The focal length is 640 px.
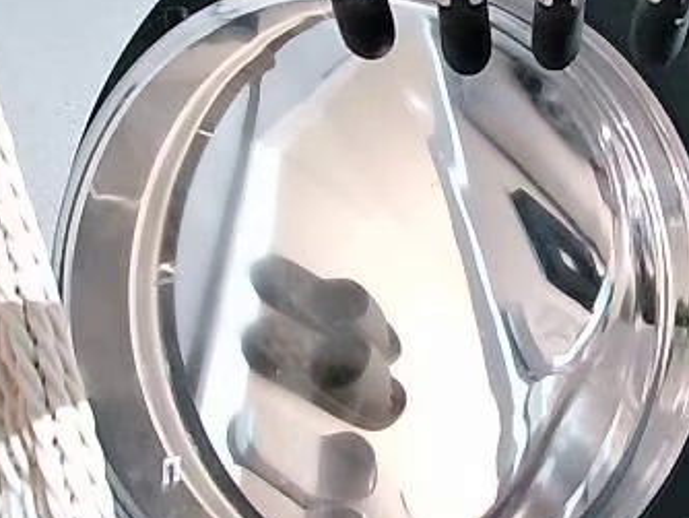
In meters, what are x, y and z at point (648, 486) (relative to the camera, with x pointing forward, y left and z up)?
(0.248, -0.123, -0.093)

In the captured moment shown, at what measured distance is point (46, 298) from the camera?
0.789 feet

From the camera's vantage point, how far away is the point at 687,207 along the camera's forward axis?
0.235 metres

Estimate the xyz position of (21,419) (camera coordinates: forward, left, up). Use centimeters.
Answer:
(23.0, 9.8, -5.0)

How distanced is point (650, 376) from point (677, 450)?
0.032 metres

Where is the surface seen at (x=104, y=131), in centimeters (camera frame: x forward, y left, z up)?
(30.7, 10.1, 5.6)

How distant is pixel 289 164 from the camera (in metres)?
0.331

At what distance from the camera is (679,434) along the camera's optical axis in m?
0.243

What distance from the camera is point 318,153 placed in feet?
1.062

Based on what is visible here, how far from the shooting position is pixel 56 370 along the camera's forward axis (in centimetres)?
23.1

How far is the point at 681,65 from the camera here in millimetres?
243

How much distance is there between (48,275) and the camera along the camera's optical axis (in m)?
0.245

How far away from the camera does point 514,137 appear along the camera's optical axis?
277 millimetres
